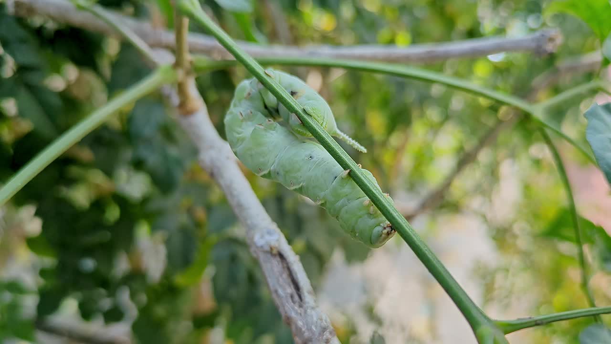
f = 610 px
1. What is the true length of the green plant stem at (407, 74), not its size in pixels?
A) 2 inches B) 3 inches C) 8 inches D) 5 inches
D
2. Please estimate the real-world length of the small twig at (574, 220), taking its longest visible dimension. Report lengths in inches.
2 inches
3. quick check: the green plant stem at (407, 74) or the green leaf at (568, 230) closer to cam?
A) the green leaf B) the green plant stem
B
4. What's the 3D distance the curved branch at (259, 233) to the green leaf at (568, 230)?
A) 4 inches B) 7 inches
A
